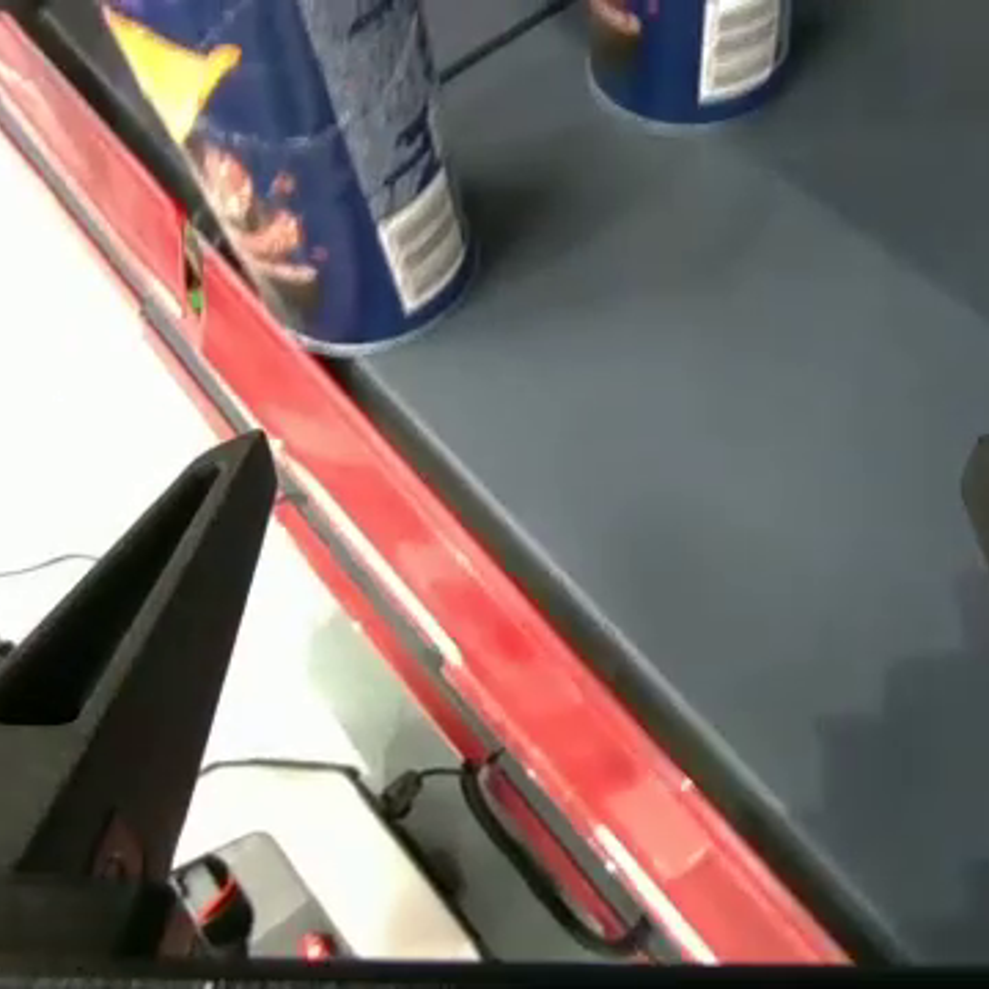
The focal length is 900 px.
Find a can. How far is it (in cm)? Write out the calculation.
Pixel: (688, 59)
Opposite edges: (589, 63), (784, 63)
Size in the image = 784 - 589 = 195 px
True size ~ 5.8 cm
Depth = focal length * true size / size in the image = 900 * 5.8 / 195 = 26.8 cm
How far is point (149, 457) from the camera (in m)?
1.292
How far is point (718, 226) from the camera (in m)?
0.256
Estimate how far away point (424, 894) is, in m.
0.870
